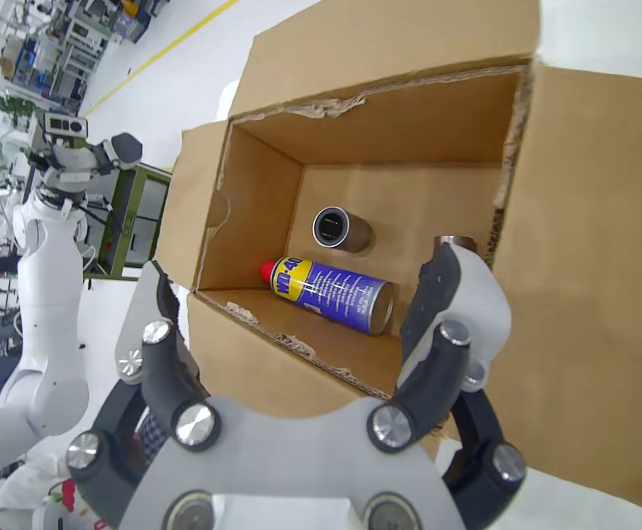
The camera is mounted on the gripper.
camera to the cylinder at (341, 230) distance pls 31.5 centimeters
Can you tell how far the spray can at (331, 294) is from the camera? 31.3 centimeters
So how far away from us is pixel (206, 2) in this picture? 200.7 centimeters
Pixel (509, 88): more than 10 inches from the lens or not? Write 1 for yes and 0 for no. 0
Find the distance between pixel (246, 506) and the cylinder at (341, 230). 28.3 centimeters
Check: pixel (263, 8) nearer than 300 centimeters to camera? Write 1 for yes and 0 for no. 1
